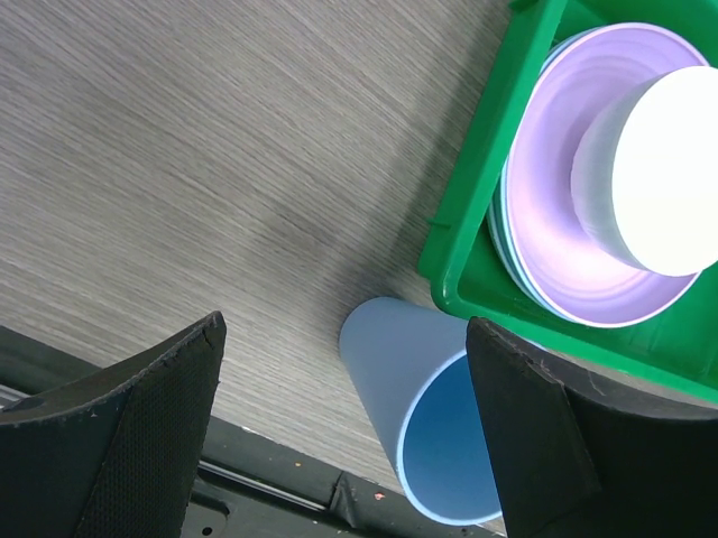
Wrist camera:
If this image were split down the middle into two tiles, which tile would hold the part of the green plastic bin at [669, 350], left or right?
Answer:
right
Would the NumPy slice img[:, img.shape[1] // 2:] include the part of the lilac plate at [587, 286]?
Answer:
yes
